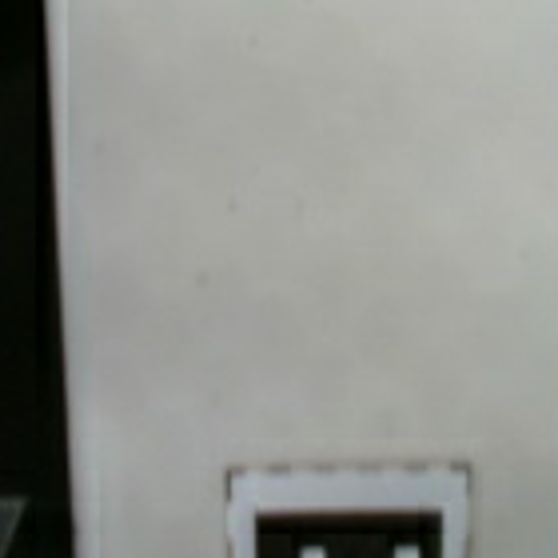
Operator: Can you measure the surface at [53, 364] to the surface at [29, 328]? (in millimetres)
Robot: 11 mm
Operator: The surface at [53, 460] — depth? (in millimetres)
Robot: 241 mm
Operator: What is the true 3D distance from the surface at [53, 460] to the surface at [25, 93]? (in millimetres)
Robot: 77 mm
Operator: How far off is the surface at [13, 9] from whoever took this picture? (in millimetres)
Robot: 217 mm
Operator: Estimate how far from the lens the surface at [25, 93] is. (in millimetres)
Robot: 221 mm
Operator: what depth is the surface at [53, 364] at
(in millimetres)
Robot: 236 mm
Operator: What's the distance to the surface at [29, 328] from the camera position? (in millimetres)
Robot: 233 mm
